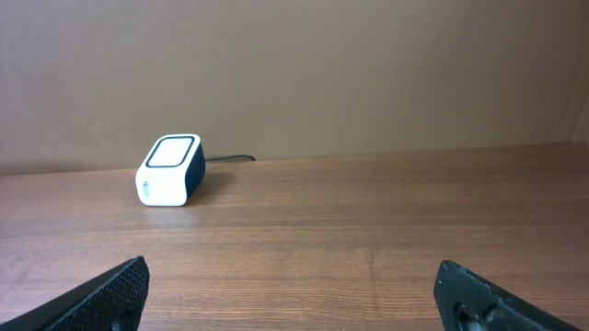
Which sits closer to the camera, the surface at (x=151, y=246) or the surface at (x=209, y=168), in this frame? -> the surface at (x=151, y=246)
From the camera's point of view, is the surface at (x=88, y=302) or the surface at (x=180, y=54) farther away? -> the surface at (x=180, y=54)
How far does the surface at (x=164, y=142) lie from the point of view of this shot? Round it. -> 0.55 metres
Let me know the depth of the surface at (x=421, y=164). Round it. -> 0.57 metres
